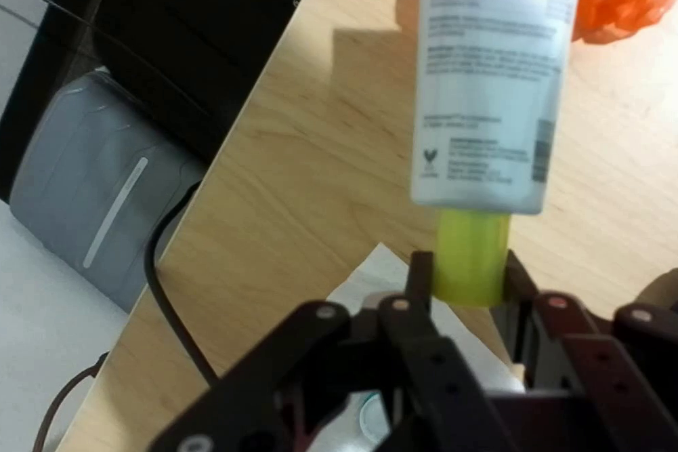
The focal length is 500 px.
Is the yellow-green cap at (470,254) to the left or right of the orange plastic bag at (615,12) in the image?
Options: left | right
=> left
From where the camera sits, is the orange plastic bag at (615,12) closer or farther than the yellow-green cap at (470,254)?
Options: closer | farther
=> farther
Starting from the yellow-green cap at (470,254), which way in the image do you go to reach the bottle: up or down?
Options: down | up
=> up
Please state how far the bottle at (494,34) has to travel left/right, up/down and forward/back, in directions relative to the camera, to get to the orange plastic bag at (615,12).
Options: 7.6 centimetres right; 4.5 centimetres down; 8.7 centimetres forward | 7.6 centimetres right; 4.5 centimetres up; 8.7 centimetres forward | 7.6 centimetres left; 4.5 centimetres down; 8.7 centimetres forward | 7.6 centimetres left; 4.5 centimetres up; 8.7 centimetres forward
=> 7.6 centimetres right; 4.5 centimetres up; 8.7 centimetres forward
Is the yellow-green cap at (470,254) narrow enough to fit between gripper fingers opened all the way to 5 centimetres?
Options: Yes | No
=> Yes
